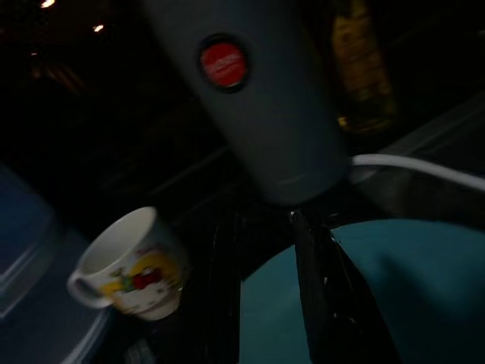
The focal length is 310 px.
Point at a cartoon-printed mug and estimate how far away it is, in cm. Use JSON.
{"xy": [132, 262], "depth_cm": 25.9}
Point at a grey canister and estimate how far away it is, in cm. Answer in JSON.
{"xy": [258, 98], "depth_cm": 26.2}
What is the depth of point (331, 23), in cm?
30.7
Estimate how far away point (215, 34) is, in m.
0.232
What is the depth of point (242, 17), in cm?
22.7
